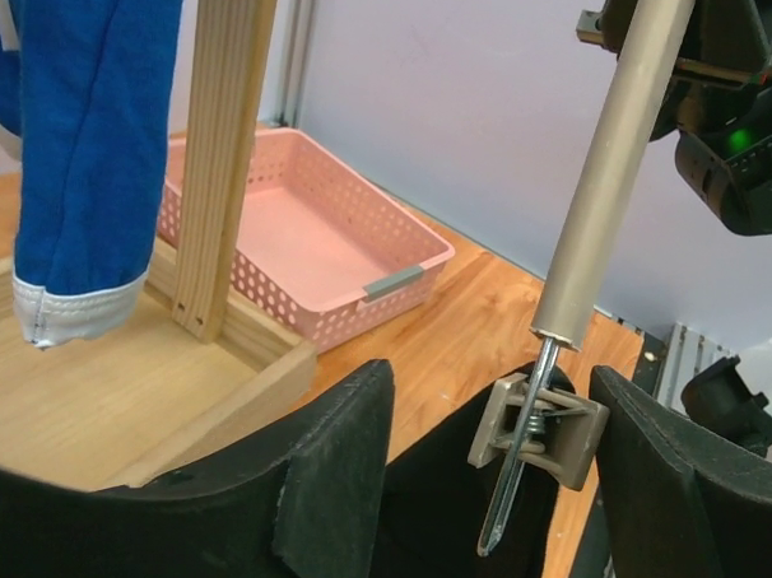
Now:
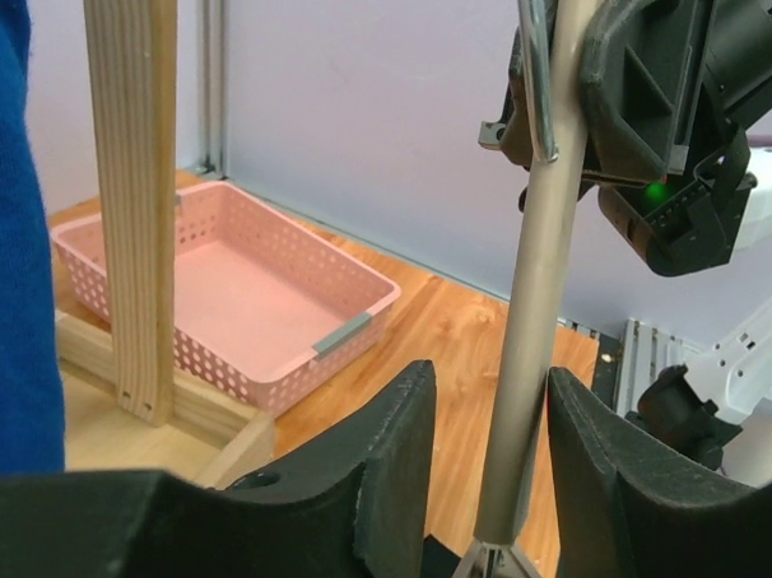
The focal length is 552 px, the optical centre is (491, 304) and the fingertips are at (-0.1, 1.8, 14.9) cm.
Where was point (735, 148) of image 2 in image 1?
out of view
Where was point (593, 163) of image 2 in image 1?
[693, 48]
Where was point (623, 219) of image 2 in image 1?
[700, 172]
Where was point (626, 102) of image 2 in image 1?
out of view
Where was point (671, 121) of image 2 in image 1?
out of view
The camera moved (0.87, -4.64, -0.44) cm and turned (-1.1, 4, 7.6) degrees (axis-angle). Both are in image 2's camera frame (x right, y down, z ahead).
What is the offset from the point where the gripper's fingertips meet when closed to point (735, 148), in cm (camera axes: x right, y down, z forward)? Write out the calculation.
In image 1: out of view, so can't triangulate
Depth ≈ 29.7 cm
Right of the camera ≈ 13.3 cm
Down from the camera ≈ -8.5 cm
From the fingertips = (right, down, depth) - fingertips = (13.3, -8.5, 29.7) - (-0.1, 1.8, 14.9) = (13.4, -10.3, 14.8) cm
Would the fingertips close on that exact spot? no
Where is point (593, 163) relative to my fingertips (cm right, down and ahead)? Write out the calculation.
In image 1: (693, 48)
Lens distortion: small
With the camera's turn undone = (693, 48) rotated by (1.1, -4, -7.6) degrees = (617, 19)
Parallax in y = 19 - 163 = -144 px
Pixels from centre = 19 - 304 = -285 px
Depth = (focal length · move down - pixels from centre · move ahead) / parallax = (552 · (-4.64) - (-285) · (-0.44)) / (-144) = (-2561.28 - 125.4) / (-144) = -2686.68 / (-144) = 18.7 cm
Right of the camera = (x - centre x) · depth / focal length = (593 - 491) · 18.7 / 552 = 3.5 cm
Down from the camera = (y - centre y) · depth / focal length = (163 - 304) · 18.7 / 552 = -4.8 cm
From the fingertips = (right, down, depth) - fingertips = (3.5, -4.8, 18.7) - (-0.1, 1.8, 14.9) = (3.6, -6.6, 3.8) cm
Would the fingertips close on that exact spot? no
